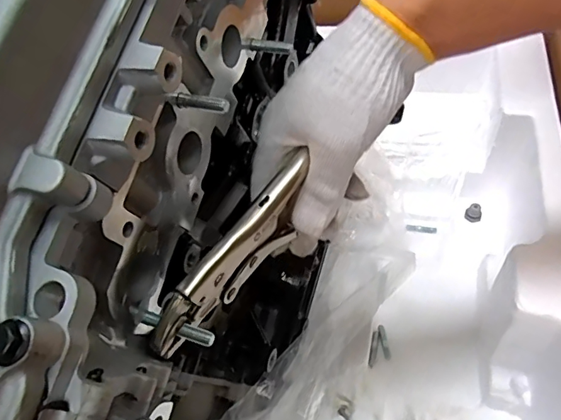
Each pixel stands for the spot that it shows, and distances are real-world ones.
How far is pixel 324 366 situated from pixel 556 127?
0.397 m

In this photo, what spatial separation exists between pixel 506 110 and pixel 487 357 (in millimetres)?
303

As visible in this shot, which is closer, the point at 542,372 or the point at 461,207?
the point at 542,372

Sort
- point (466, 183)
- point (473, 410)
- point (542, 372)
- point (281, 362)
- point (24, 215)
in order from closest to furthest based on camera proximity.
1. point (24, 215)
2. point (281, 362)
3. point (542, 372)
4. point (473, 410)
5. point (466, 183)

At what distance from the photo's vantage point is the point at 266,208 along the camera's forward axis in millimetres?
283

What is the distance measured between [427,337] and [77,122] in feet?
1.731

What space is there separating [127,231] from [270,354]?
0.659 feet

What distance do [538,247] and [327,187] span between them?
11.25 inches

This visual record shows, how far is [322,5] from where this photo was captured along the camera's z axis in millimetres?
774

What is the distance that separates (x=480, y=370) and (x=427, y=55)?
405 mm

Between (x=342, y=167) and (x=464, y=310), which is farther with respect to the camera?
(x=464, y=310)

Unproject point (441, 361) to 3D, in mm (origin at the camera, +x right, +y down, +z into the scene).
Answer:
(195, 184, 568)

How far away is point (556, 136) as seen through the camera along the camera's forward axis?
555mm

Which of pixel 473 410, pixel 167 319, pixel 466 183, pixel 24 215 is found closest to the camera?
pixel 24 215

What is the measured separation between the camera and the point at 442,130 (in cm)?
69.3

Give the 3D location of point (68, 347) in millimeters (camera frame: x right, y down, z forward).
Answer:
(-68, 44, 151)

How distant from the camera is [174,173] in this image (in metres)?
0.272

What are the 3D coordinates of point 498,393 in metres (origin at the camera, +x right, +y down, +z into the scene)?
(0.234, 0.197, 0.502)

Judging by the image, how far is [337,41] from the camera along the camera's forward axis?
0.922 feet

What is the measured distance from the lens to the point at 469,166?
0.678 m

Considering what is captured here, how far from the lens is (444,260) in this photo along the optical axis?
677 millimetres

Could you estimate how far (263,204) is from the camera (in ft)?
0.933

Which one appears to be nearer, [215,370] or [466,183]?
[215,370]
